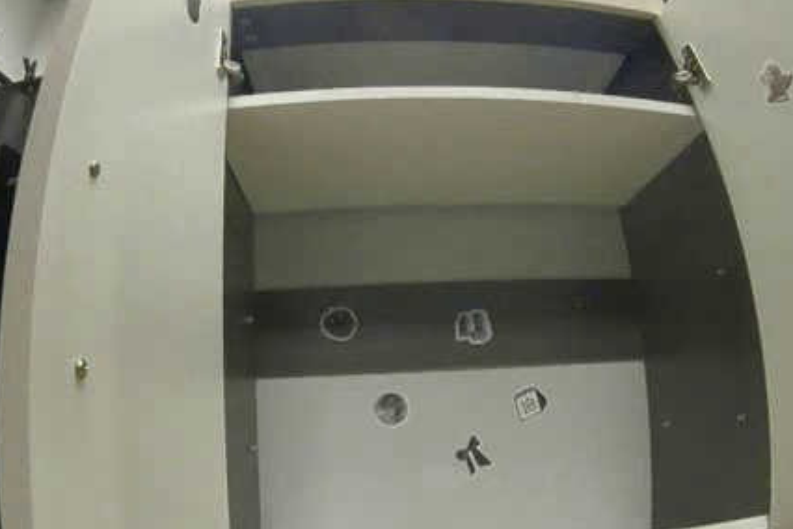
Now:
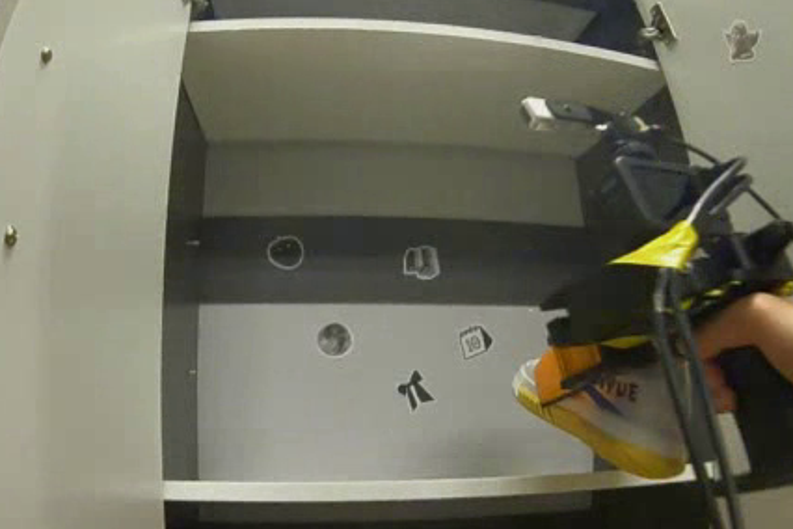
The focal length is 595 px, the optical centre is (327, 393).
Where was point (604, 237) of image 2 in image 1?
[651, 288]
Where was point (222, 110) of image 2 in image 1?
[267, 182]
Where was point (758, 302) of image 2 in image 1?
moved
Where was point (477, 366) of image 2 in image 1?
[533, 427]
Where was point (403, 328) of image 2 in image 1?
[458, 394]
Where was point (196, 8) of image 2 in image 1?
[233, 81]
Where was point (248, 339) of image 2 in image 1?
[307, 413]
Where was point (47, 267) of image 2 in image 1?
[113, 379]
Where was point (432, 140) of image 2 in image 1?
[476, 201]
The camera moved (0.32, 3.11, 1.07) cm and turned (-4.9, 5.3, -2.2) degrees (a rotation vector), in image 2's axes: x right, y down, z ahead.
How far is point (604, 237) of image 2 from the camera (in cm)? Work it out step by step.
Same point in image 1: (651, 288)
Lens distortion: too large to triangulate
Depth ≈ 65.0 cm
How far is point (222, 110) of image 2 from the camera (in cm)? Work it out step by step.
Same point in image 1: (267, 182)
Lens distortion: too large to triangulate
Depth ≈ 58.6 cm
